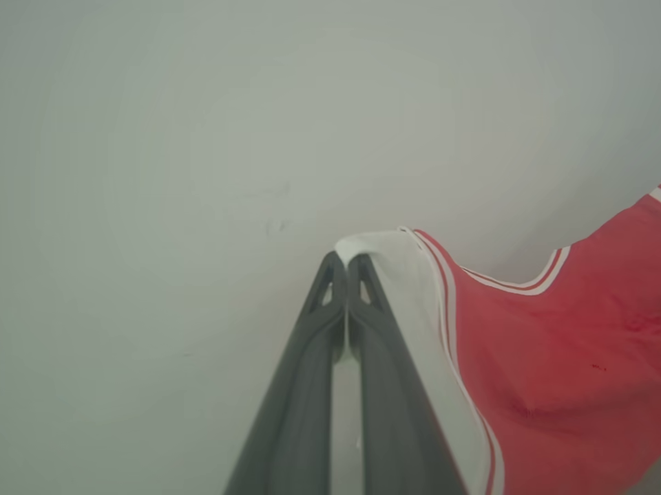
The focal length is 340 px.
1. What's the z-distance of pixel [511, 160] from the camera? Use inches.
I'd say 11.8 in.
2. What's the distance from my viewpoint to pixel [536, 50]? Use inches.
That's 10.4 in.
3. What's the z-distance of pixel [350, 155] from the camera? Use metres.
0.276 m or so.
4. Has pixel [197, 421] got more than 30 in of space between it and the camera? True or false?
false
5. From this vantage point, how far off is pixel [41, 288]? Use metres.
About 0.280 m from the camera.
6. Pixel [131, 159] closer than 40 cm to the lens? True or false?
true
